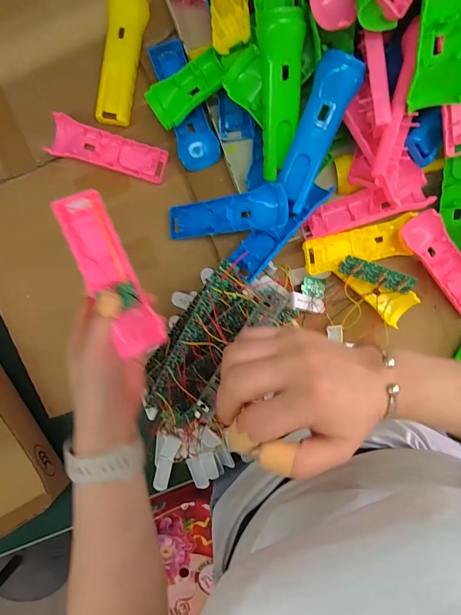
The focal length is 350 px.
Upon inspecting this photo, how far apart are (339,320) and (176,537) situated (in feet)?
1.96

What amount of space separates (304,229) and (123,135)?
0.877 feet

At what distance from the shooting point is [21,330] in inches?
19.91

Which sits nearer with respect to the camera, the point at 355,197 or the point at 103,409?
the point at 103,409

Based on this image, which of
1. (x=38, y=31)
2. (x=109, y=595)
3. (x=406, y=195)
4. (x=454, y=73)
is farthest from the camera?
(x=38, y=31)

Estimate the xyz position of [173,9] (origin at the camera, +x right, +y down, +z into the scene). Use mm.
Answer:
(-70, -363, 457)

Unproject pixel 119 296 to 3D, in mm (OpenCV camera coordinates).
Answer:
(-100, -9, 318)

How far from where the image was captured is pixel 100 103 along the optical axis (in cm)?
45.6

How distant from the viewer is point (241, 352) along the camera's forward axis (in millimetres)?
234

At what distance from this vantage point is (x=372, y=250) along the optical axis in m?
0.45

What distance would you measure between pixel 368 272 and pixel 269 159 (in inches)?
7.17

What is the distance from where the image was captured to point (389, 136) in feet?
1.21

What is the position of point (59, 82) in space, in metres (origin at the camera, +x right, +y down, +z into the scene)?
(-0.232, -0.302, 0.499)

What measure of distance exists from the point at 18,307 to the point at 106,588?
0.38 metres

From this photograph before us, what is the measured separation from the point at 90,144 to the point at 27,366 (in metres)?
0.32

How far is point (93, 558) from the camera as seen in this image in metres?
0.28

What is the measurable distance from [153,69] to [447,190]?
0.39 m

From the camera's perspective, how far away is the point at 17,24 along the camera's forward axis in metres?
0.48

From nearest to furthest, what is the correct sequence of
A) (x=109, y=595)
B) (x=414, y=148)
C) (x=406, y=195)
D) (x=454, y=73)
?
(x=109, y=595)
(x=454, y=73)
(x=414, y=148)
(x=406, y=195)

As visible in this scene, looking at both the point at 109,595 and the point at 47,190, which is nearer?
the point at 109,595

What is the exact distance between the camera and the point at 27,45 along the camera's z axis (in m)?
0.49

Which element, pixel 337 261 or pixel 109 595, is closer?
pixel 109 595

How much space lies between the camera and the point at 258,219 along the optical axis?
1.414 feet
